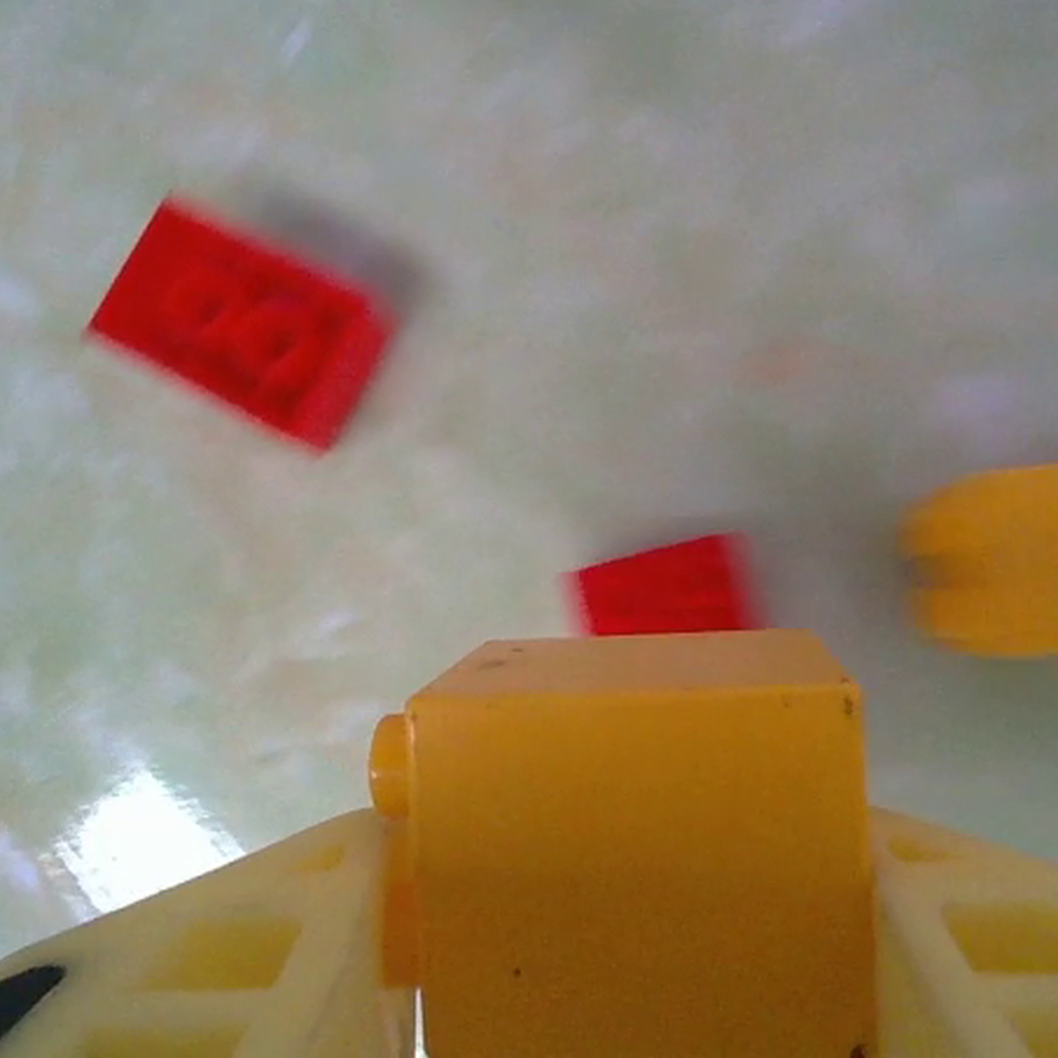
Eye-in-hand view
Suppose someone exchanges the positions of the red lego at (241, 323) and the orange-yellow lego at (634, 753); where would the orange-yellow lego at (634, 753) sit relative to the red lego at (241, 323) in the photo, right or left?
left
Someone named the side of the red lego at (241, 323) that the orange-yellow lego at (634, 753) is on and got it wrong. Which side did they name, right or left?
left
In a depth image where larger numbers mean farther from the camera, which would have the smaller value, the orange-yellow lego at (634, 753) or the red lego at (241, 323)?
the orange-yellow lego
